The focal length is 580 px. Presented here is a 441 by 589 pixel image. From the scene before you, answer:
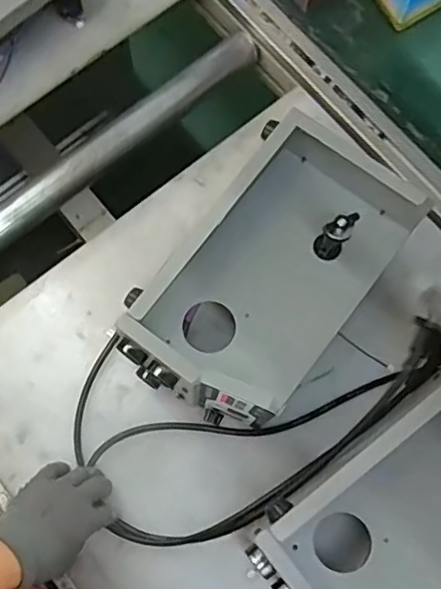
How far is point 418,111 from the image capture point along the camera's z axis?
2.537 ft

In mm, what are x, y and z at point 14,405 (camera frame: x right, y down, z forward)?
(-237, 128, 642)

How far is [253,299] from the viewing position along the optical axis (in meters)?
0.60

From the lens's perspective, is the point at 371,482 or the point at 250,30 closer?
the point at 371,482

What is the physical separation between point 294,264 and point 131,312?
18.9 centimetres

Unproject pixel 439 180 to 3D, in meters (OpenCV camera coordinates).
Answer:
(0.266, -0.134, 0.753)

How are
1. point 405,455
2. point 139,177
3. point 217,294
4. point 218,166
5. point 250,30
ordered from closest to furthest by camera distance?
point 405,455, point 217,294, point 218,166, point 250,30, point 139,177

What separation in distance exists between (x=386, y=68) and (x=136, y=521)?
2.093ft

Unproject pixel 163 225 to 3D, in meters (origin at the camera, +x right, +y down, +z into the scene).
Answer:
(-0.071, -0.081, 0.718)

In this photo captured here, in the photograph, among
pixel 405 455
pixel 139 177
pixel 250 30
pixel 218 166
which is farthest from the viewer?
pixel 139 177

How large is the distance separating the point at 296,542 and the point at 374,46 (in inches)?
24.67

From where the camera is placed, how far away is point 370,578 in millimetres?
535

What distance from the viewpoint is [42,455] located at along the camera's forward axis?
0.62 meters

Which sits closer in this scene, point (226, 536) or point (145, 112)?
point (226, 536)

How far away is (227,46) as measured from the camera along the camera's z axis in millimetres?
823

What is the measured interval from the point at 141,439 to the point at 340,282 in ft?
0.89

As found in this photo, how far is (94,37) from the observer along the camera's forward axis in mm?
808

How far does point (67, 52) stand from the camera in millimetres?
799

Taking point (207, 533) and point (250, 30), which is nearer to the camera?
point (207, 533)

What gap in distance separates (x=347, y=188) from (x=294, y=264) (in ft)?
0.33

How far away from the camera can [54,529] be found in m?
0.50

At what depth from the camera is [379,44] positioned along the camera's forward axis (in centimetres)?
80.9

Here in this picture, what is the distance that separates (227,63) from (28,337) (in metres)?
0.45
